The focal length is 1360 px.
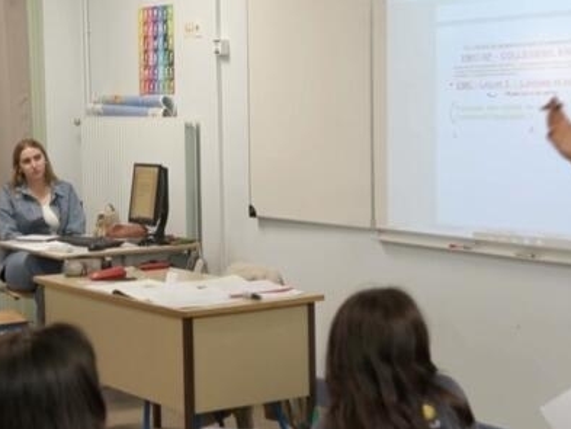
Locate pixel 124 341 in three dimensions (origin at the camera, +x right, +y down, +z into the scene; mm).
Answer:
(-641, 505, 5408)

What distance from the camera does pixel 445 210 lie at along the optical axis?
5845 mm

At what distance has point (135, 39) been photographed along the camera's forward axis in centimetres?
799

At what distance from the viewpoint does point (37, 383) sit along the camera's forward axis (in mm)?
2039

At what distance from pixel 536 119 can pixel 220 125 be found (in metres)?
2.26

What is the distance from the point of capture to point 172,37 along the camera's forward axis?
7618 mm

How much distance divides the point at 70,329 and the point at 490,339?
370cm

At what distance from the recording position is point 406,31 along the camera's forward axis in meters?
5.97

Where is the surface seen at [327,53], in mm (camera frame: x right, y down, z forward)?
(192, -747, 6394)

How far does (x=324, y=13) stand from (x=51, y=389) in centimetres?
455

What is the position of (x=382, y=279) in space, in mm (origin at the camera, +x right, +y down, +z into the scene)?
(434, 295, 6237)

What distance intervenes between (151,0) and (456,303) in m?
2.94

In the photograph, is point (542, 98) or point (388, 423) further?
point (542, 98)

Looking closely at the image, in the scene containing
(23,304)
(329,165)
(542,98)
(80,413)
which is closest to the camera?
(80,413)

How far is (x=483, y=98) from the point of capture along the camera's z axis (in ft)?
18.5

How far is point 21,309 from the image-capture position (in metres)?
8.02

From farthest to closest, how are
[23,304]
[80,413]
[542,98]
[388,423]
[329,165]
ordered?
[23,304] → [329,165] → [542,98] → [388,423] → [80,413]

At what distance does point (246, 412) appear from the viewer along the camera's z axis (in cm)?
548

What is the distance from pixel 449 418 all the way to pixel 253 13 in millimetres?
4510

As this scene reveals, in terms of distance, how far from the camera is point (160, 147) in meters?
7.61

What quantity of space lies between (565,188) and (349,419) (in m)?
2.98

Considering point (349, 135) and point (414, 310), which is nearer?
point (414, 310)

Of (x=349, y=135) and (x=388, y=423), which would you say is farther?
(x=349, y=135)
